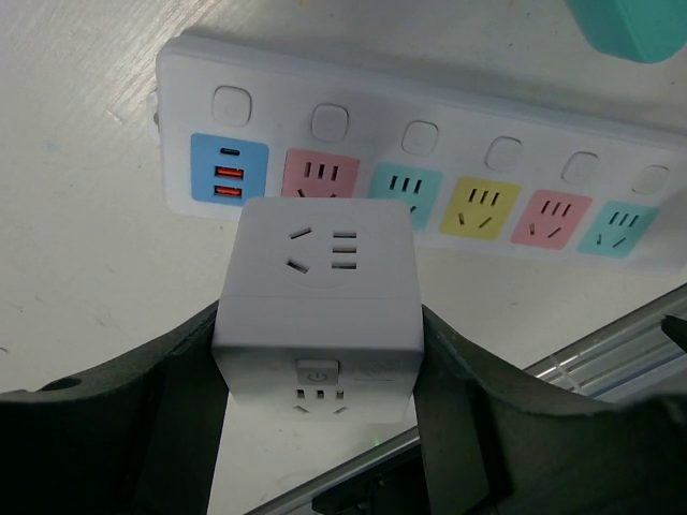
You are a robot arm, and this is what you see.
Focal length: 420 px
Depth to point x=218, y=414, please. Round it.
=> approx. 0.12 m
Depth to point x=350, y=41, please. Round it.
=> approx. 0.19 m
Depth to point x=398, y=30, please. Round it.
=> approx. 0.19 m
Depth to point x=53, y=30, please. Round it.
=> approx. 0.18 m
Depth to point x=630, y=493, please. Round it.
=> approx. 0.04 m
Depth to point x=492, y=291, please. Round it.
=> approx. 0.29 m
